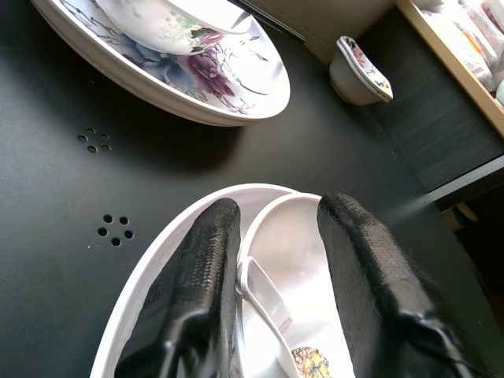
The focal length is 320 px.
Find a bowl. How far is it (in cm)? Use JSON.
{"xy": [174, 27], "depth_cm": 19.5}
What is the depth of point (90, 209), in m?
0.14
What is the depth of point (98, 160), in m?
0.16
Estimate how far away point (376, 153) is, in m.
0.50
